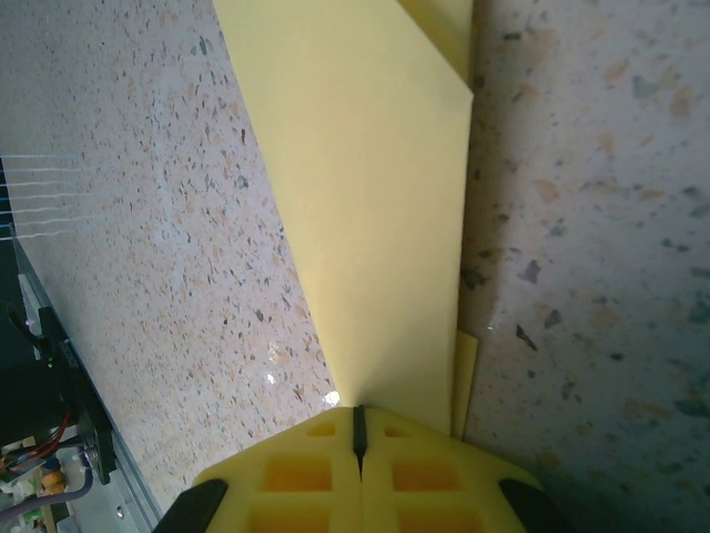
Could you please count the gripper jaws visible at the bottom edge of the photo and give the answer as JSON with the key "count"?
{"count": 2}
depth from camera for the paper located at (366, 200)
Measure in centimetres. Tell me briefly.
7 cm, roughly.
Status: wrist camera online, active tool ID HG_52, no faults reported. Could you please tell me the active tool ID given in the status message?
HG_52
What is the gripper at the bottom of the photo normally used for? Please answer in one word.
Grasping
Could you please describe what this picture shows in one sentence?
A yellow gripper is at a folded piece of pale yellow paper on a speckled surface, with some dark equipment and wires at the lower left.
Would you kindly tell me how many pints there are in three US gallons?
There are 24 US pints in three US gallons.
